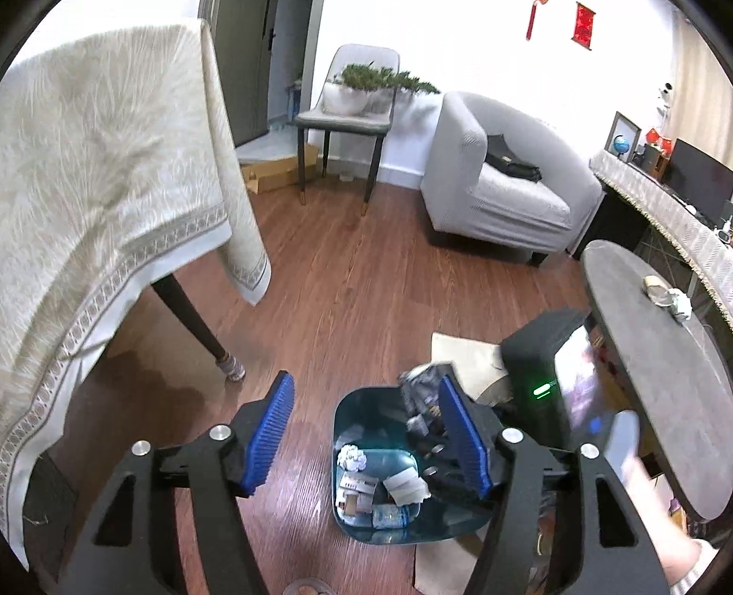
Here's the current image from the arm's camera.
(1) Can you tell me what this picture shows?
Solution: A gripper with blue-padded fingers is held over a dark teal bin with some items in it, on the wooden floor of a living room with seating, tables and a plant.
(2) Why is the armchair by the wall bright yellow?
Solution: The armchair isn't yellow; it's light grey.
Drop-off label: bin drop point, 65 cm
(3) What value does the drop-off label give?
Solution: The label gives 65 cm.
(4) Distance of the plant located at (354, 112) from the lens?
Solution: 108.9 centimeters
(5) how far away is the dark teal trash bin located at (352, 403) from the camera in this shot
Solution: 39.4 centimeters
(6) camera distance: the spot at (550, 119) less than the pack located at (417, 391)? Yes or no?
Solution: no
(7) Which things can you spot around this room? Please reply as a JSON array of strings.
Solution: ["armchair", "chair", "potted plant", "bin", "tablecloth", "oval table", "cardboard box", "picture frame", "red wall hanging", "gripper"]
